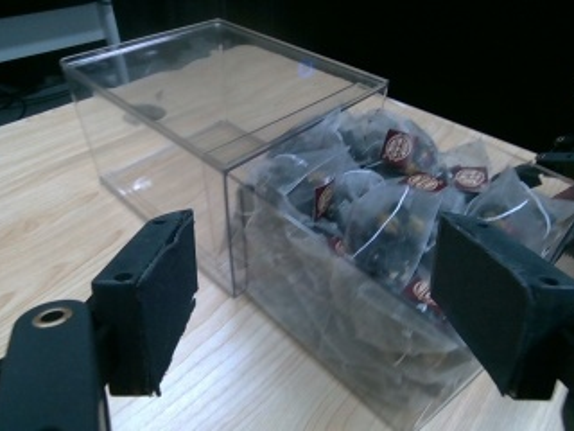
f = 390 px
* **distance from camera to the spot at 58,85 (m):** 1.805
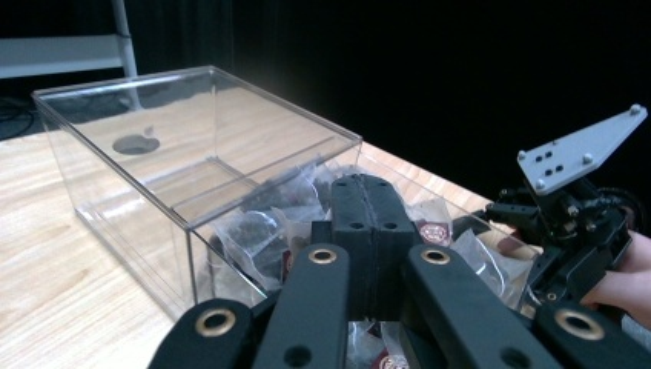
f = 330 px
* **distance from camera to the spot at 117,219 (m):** 0.221
